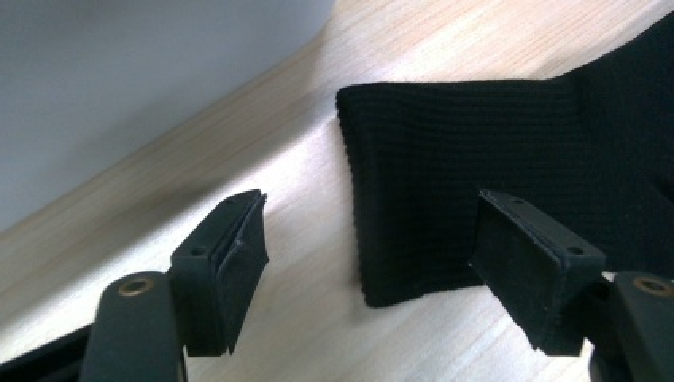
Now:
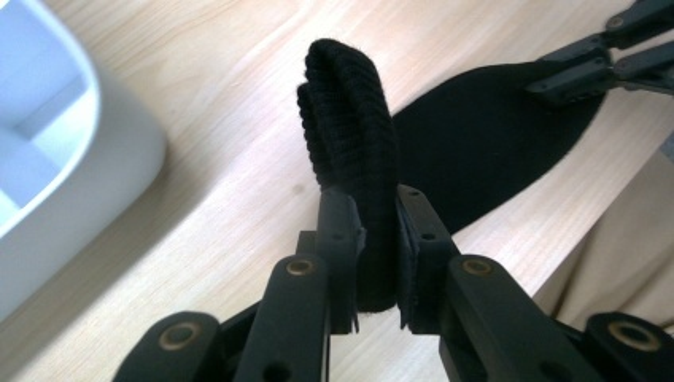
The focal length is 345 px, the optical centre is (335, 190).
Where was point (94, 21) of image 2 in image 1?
out of view
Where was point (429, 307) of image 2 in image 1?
on the gripper
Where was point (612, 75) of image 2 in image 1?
moved
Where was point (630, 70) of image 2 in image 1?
out of view
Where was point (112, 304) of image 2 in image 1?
hidden
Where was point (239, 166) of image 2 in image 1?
[420, 56]
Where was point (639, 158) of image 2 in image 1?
out of view
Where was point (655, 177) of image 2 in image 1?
out of view
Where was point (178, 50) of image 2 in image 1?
out of view
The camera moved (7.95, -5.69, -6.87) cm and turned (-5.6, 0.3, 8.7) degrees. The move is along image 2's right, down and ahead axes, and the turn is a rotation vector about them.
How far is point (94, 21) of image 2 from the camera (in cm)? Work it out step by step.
In image 1: out of view, so can't triangulate
Depth by eye: about 19.4 cm
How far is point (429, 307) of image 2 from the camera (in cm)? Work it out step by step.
In image 1: it moves with the camera, so can't triangulate
Depth by eye: about 7.8 cm
